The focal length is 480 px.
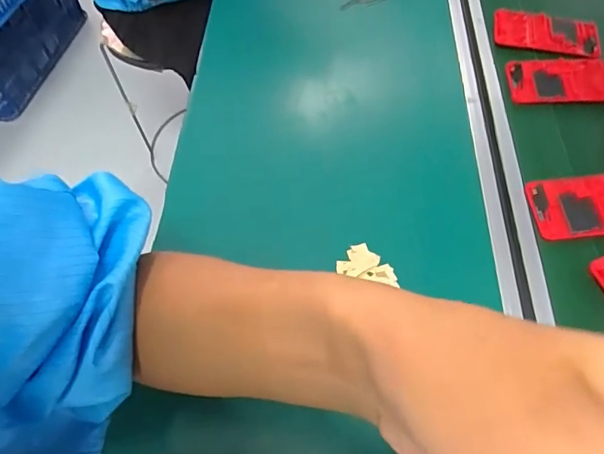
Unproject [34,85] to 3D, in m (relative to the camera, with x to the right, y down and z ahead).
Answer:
(-0.851, -0.458, 1.606)

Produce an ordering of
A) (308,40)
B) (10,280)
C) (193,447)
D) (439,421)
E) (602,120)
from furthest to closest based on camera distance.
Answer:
(308,40) > (602,120) > (193,447) > (10,280) > (439,421)

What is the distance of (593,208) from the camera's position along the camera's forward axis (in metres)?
0.42

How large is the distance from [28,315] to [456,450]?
0.682ft

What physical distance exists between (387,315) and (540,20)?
0.56 metres

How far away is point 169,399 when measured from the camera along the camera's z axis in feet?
1.22

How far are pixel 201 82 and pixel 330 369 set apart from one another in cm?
74.4

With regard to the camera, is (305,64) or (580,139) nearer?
(580,139)

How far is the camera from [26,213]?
25.1 centimetres

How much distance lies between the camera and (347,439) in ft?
1.18

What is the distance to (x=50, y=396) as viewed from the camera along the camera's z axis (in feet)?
0.93

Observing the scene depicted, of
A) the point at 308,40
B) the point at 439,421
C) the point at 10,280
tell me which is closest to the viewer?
the point at 439,421

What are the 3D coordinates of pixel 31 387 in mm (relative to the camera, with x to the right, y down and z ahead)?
(-145, 86, 280)

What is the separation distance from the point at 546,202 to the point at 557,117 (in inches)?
5.51

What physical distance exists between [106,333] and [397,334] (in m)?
0.17

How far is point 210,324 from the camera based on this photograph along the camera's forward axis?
242 millimetres

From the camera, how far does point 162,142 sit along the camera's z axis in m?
1.70

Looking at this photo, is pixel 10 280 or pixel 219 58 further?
pixel 219 58

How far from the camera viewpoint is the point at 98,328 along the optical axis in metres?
0.26

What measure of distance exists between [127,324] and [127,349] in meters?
0.01

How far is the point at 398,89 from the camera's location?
816 millimetres

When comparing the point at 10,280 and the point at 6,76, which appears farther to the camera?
the point at 6,76

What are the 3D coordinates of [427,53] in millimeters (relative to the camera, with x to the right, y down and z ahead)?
(206, -284, 758)
